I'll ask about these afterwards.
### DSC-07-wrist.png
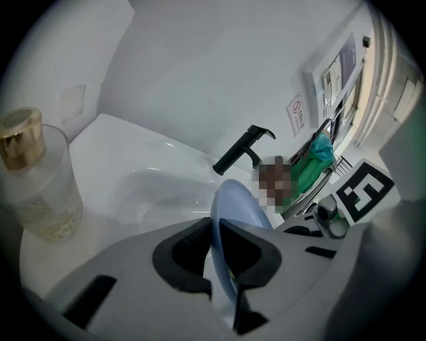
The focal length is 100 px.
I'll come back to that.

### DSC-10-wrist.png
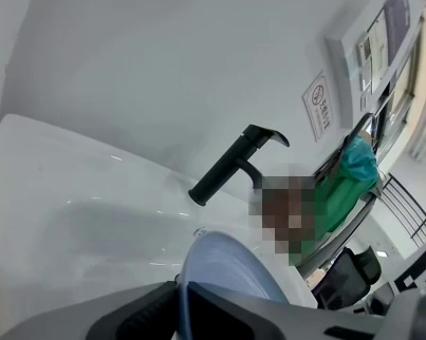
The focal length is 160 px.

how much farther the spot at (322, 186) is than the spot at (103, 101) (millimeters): 503
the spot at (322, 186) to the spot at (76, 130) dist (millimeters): 913
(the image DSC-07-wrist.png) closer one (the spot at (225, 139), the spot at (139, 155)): spot at (139, 155)
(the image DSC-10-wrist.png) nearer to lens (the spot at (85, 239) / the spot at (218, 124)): spot at (85, 239)
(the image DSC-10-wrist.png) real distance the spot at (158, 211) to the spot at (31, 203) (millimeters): 164
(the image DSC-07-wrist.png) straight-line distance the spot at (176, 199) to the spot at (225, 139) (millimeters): 266
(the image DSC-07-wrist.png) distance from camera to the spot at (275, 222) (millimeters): 363
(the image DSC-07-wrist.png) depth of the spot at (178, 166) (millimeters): 228
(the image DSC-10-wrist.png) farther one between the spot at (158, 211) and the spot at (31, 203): spot at (158, 211)
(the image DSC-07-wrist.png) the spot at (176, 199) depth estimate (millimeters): 242
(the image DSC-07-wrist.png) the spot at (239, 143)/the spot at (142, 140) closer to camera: spot at (142, 140)
